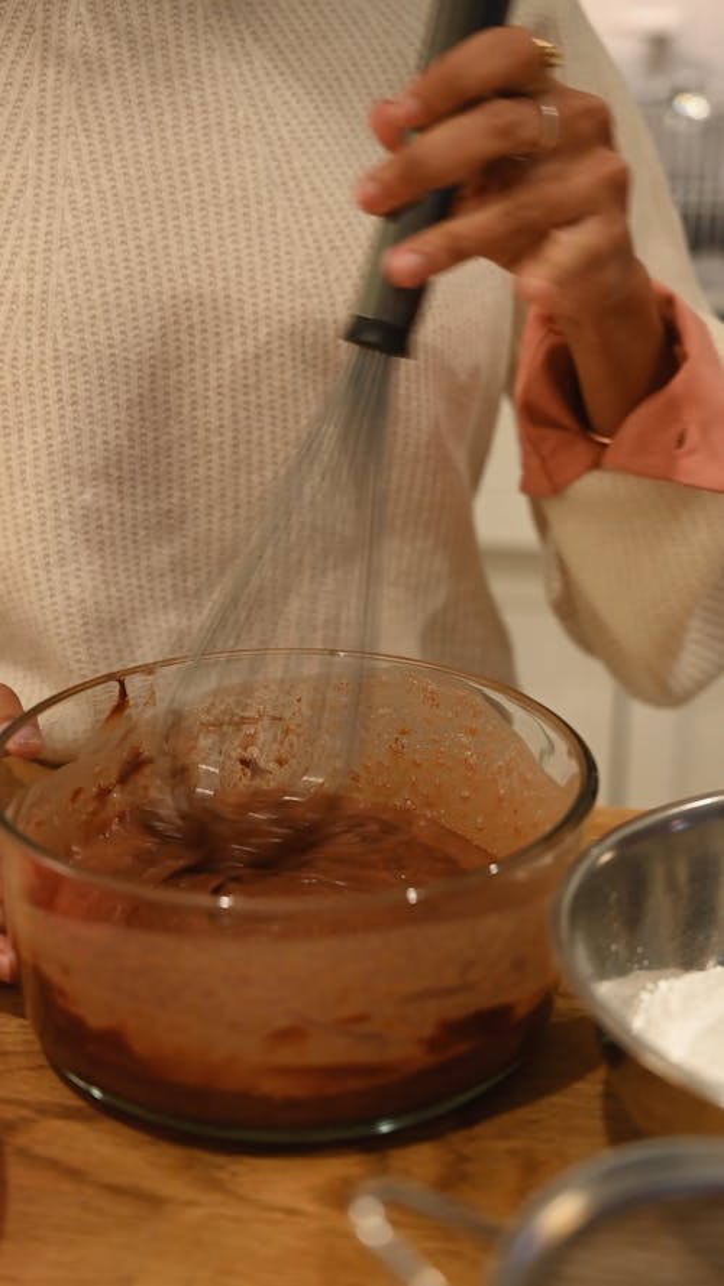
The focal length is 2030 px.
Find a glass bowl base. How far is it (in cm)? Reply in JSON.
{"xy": [285, 1131], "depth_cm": 69.7}
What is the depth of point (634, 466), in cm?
102.0
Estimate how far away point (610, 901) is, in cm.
72.2
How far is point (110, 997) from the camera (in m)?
0.691
